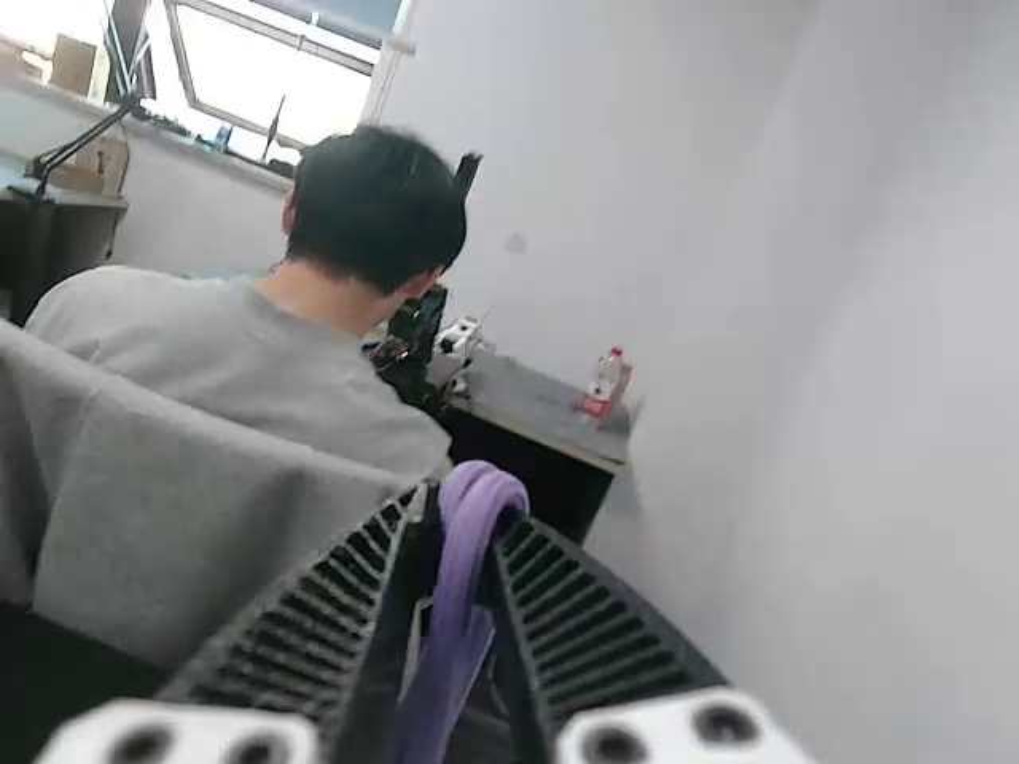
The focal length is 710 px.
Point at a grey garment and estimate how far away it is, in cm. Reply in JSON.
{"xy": [210, 346], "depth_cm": 69.1}
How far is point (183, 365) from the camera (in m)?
0.679
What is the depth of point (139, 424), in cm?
60.3
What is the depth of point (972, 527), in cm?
87.1
